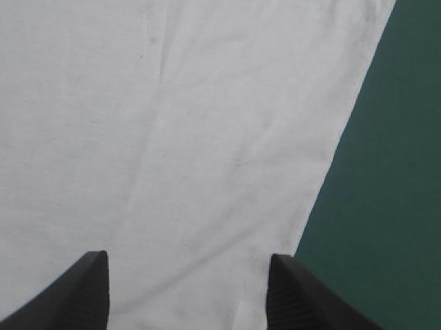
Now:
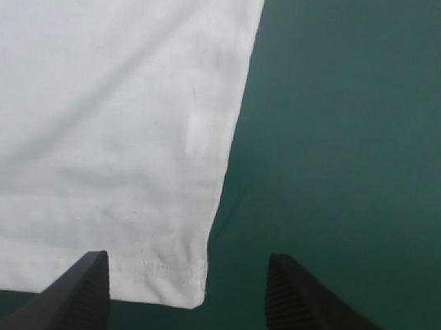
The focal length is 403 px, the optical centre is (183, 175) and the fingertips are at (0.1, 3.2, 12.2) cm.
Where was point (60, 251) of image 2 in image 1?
out of view
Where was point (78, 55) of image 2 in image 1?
[171, 248]
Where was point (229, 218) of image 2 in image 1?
out of view
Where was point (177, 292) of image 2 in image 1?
out of view
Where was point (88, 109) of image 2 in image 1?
[169, 284]
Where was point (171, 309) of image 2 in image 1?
out of view
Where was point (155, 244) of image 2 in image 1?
out of view
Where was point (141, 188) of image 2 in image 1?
out of view
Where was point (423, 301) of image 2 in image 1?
out of view
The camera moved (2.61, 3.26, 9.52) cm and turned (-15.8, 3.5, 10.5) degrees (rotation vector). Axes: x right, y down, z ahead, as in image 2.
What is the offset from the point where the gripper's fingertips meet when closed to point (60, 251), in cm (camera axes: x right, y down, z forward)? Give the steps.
Match in image 1: out of view, so can't triangulate
Depth ≈ 21.5 cm
Right of the camera = (x − centre x) × depth / focal length = (60 − 183) × 21.5 / 403 = -6.6 cm
Down from the camera = (y − centre y) × depth / focal length = (251 − 175) × 21.5 / 403 = 4.1 cm
From the fingertips = (right, down, depth) − fingertips = (-6.6, 4.1, 21.5) − (0.1, 3.2, 12.2) = (-6.7, 0.9, 9.3) cm
If I closed now, would that point be between the fingertips? no
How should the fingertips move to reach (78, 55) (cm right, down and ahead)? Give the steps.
Match in image 1: (171, 248)
Lens distortion: small
Without the rotation = (171, 248) rotated by (15.8, -3.5, -10.5) degrees = (150, 140)
Disparity in y = 140 − 55 = 85 px
Pixels from centre = 140 − 175 = -35 px
Depth = (focal length × move down − pixels from centre × move ahead) / disparity = (403 × 3.26 − (-35) × 9.52) / 85 = (1313.78 − (-333.2)) / 85 = 1646.98 / 85 = 19.4 cm
Right of the camera = (x − centre x) × depth / focal length = (78 − 183) × 19.4 / 403 = -5.1 cm
Down from the camera = (y − centre y) × depth / focal length = (55 − 175) × 19.4 / 403 = -5.8 cm
From the fingertips = (right, down, depth) − fingertips = (-5.1, -5.8, 19.4) − (0.1, 3.2, 12.2) = (-5.2, -9.0, 7.2) cm
If I closed now, would that point be between the fingertips? no
